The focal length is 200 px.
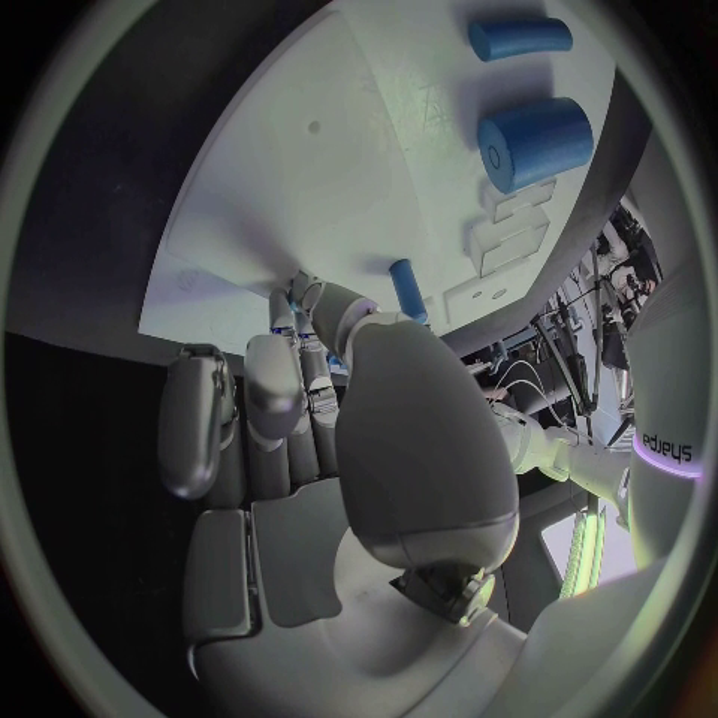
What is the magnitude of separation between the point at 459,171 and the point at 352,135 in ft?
0.23

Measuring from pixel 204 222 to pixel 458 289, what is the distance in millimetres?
236

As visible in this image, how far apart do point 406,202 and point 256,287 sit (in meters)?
0.10

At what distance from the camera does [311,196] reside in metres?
0.08

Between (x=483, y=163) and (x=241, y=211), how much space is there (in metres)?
0.12

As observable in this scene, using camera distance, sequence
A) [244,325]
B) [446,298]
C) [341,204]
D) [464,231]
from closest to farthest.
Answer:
[341,204], [464,231], [244,325], [446,298]

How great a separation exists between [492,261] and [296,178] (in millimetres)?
160

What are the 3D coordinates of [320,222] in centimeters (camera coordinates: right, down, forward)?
(-1.7, -5.6, 9.4)

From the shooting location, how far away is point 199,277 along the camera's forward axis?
0.362 ft

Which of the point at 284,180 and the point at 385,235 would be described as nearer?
the point at 284,180

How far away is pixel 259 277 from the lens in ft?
0.37

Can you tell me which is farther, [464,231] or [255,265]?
[464,231]

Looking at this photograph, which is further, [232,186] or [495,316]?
[495,316]

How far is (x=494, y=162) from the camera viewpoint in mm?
66

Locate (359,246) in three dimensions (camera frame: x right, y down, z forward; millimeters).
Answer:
(4, -55, 115)

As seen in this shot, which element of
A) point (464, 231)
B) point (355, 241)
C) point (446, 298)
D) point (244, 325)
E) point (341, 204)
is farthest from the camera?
point (446, 298)

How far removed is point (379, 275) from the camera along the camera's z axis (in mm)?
144

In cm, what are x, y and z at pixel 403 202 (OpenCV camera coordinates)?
(2.7, -6.8, 9.5)

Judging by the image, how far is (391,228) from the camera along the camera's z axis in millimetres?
109

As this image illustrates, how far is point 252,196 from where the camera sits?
2.79 inches

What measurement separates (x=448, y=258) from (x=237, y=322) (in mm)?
196

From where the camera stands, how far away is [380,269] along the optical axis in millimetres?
139

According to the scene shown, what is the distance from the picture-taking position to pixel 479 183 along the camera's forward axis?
0.09m
